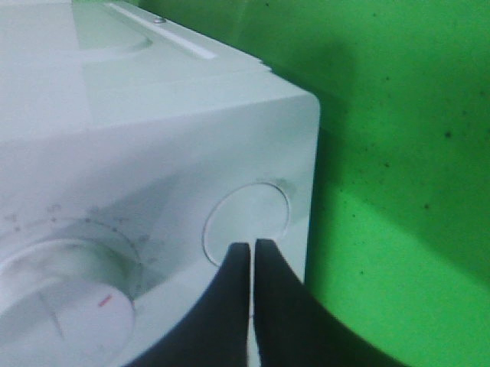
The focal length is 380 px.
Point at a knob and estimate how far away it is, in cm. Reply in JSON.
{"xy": [61, 302], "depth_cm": 9.5}
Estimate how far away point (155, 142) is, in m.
0.108
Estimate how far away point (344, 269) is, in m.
0.164
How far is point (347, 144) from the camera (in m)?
0.146
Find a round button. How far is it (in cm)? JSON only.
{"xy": [247, 213], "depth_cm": 13.3}
